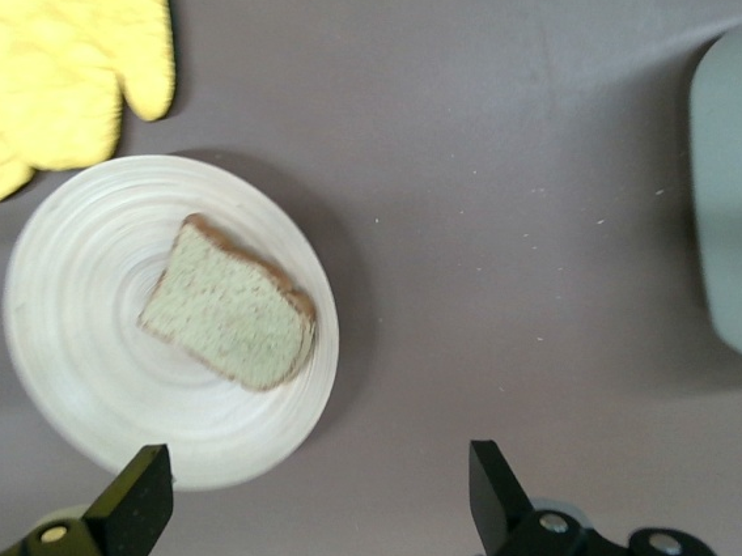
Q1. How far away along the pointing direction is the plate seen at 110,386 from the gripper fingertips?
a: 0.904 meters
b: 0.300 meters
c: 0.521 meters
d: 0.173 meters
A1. b

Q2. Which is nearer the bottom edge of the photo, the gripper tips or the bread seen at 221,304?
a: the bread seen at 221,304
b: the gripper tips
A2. b

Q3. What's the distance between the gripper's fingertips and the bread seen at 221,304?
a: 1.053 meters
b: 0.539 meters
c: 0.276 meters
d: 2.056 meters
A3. c

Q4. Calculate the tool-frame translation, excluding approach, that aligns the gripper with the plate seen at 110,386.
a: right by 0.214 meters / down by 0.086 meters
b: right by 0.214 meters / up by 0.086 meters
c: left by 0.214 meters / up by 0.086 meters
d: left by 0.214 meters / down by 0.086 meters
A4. d

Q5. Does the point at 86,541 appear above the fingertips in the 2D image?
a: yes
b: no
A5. b

